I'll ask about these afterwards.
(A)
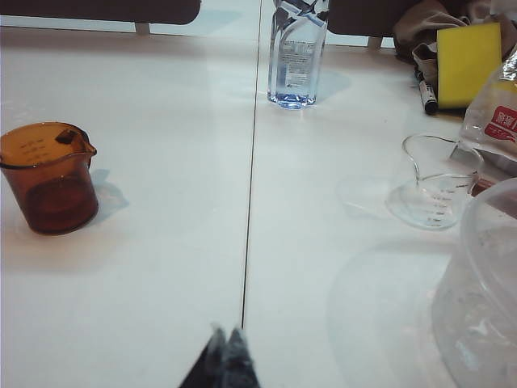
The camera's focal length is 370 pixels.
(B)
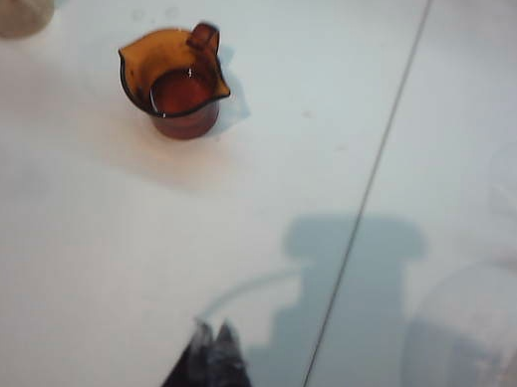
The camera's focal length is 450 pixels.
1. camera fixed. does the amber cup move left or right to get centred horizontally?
right
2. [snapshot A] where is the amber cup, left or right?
left
